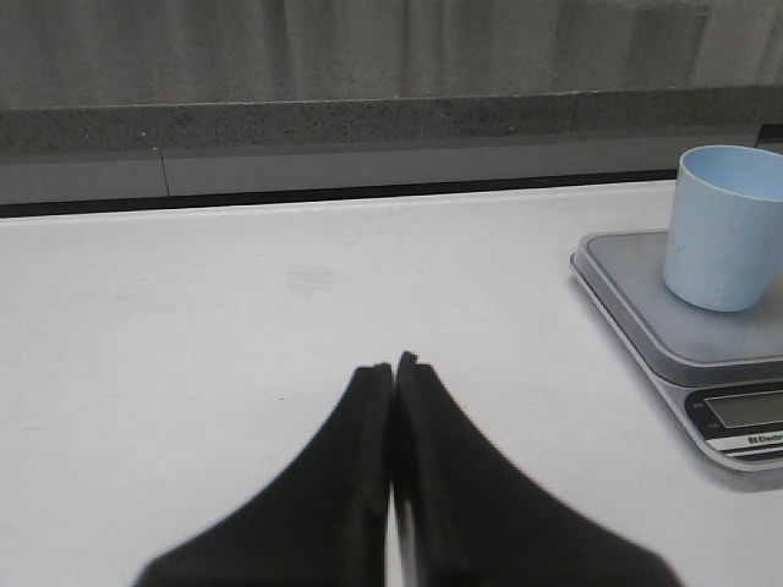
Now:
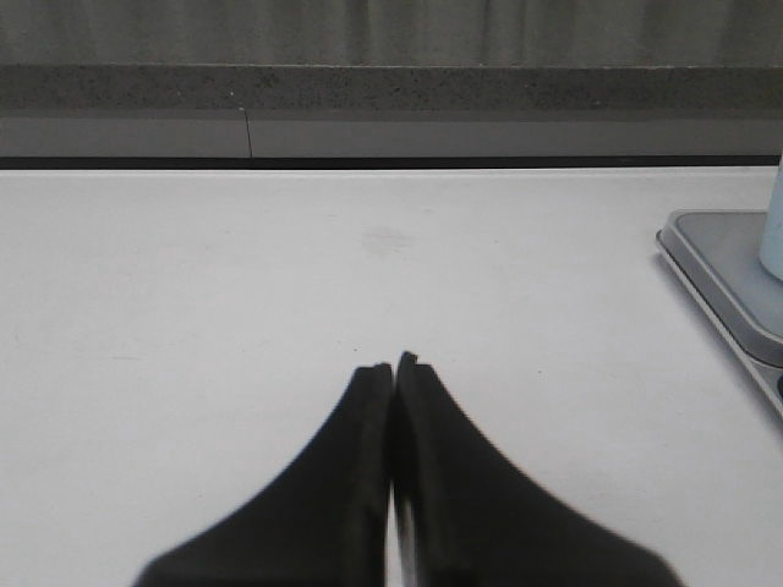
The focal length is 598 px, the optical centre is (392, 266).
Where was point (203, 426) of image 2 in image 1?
[121, 496]
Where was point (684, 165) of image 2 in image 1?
[596, 183]
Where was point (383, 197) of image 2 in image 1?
[307, 231]
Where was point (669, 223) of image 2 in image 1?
[581, 247]
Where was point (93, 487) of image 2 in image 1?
out of view
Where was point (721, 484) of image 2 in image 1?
[637, 507]
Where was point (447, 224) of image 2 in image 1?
[371, 256]
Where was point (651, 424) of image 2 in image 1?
[571, 451]
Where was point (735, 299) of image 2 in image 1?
[642, 321]
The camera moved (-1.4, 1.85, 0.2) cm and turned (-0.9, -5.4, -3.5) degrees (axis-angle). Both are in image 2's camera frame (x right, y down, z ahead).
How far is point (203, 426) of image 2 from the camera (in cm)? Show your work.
Match in image 1: (121, 496)
Lens distortion: small
With the camera's turn undone = (121, 496) rotated by (0.9, 5.4, 3.5) degrees = (175, 462)
Disparity in y = 462 - 426 = 36 px
Pixels from centre = 462 - 266 = 196 px
Depth = (focal length * move down - pixels from centre * move ahead) / disparity = (598 * 1.85 - 196 * 0.2) / 36 = (1106.3 - 39.2) / 36 = 1067.1 / 36 = 29.6 cm
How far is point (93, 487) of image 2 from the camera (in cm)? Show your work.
Match in image 1: out of view, so can't triangulate
Depth ~ 27.5 cm
